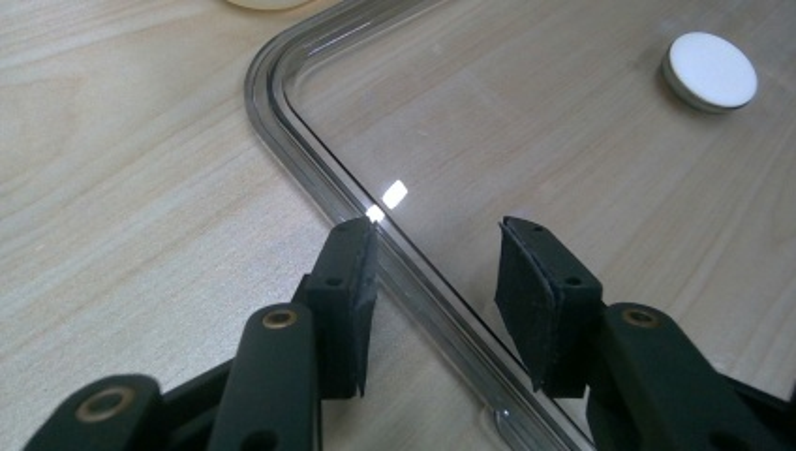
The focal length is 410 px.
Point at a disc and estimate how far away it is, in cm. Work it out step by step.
Position in the image: (710, 72)
Edge pixels: (675, 39), (742, 105)
Apparent size = sqrt((742 - 675)**2 + (105 - 39)**2) = 94 px
True size ~ 3.9 cm
Distance from the camera = focal length * true size / apparent size = 410 * 3.9 / 94 = 17.0 cm
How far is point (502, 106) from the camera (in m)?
0.148
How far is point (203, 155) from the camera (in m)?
0.119
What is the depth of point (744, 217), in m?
0.149
